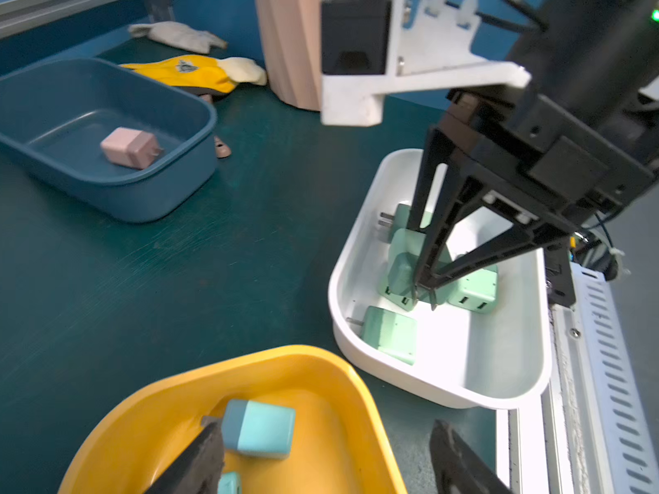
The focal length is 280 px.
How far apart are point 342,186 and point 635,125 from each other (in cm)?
26.0

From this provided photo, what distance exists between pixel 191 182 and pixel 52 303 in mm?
157

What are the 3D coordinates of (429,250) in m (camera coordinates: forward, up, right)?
(0.176, -0.003, 0.063)

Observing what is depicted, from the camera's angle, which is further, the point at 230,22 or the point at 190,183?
the point at 230,22

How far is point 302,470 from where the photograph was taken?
0.181m

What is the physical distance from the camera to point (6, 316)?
0.724 feet

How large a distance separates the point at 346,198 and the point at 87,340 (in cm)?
27.7

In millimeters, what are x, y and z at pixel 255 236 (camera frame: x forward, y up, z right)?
(294, 9, -79)

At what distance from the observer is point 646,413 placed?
226 mm

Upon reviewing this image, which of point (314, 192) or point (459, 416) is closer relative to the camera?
point (459, 416)

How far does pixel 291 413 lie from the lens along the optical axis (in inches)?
6.63

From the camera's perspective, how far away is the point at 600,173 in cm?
11.4

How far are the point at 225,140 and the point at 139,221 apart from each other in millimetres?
156

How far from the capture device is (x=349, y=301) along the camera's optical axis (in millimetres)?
255

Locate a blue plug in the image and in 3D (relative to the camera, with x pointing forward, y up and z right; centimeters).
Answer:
[257, 429], at (16.1, -10.3, -4.4)

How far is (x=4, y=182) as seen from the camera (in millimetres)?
299

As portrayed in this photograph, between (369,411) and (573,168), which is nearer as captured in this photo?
(573,168)

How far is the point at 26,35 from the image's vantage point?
409 mm
